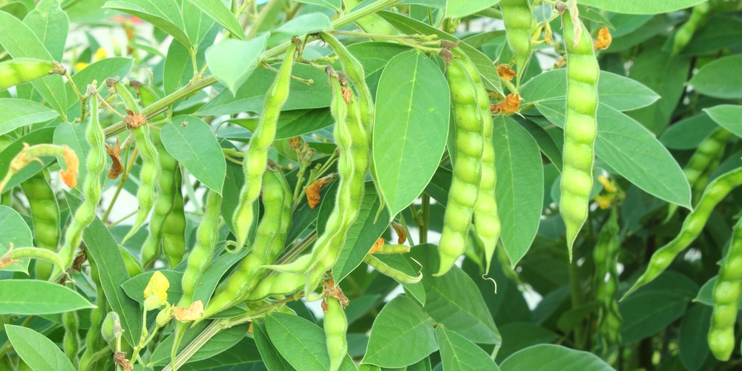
Operator: What's the grasp width for the green leaf at [409, 127] in meters?
Robot: 0.023
Operator: Ignore everything else; how wide is the young pod at [577, 127] in meters?
Robot: 0.011
Operator: Report the depth value at the young pod at [577, 127]. Report lengths in meters.
Robot: 0.376
Operator: Roughly how long would you say the young pod at [577, 127] is in meters?
Robot: 0.081
Operator: How long is it, the green leaf at [409, 127] in meters?
Robot: 0.053
